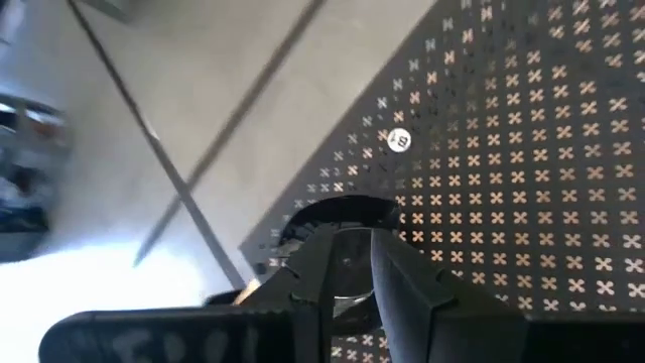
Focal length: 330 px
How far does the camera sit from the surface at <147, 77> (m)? 2.17 m
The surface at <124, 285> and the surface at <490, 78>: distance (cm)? 242 cm
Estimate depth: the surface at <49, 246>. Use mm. 2651 mm
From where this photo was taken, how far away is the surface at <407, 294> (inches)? 3 in
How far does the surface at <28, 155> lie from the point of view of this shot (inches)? 104 in
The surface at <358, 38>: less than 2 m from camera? yep
